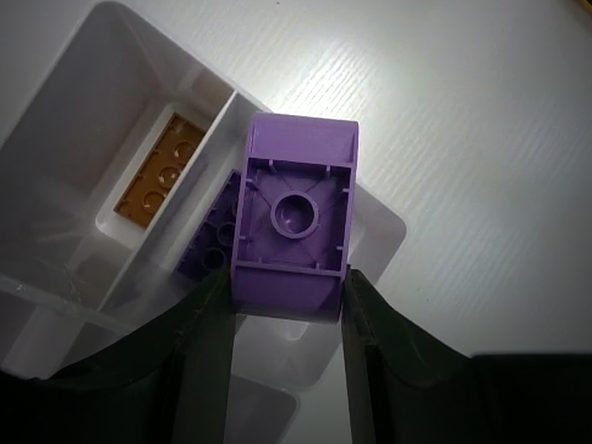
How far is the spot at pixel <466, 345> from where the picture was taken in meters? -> 0.305 metres.
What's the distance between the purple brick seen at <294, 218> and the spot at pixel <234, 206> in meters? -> 0.105 metres.
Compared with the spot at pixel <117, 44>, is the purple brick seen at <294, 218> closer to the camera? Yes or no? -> Yes.
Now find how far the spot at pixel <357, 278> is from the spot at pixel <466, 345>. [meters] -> 0.207 metres.
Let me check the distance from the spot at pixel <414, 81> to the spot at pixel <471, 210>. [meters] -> 0.089 metres.
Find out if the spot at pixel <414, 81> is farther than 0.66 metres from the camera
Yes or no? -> No.
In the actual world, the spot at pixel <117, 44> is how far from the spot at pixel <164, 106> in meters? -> 0.098 metres.
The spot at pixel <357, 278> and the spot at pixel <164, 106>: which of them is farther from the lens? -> The spot at pixel <164, 106>.
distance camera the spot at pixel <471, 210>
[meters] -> 0.301 metres.
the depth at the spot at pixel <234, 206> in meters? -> 0.237 metres.
